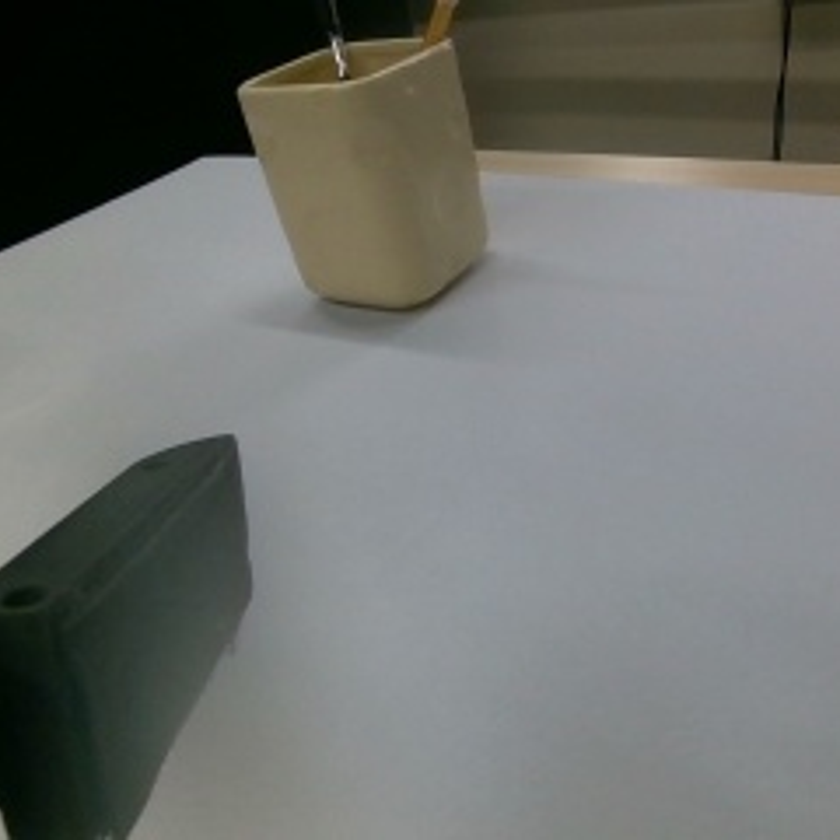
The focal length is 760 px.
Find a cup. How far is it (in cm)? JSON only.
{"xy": [369, 169], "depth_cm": 32.7}
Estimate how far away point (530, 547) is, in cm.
23.6
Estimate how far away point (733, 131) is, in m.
1.468
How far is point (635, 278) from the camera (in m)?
0.367
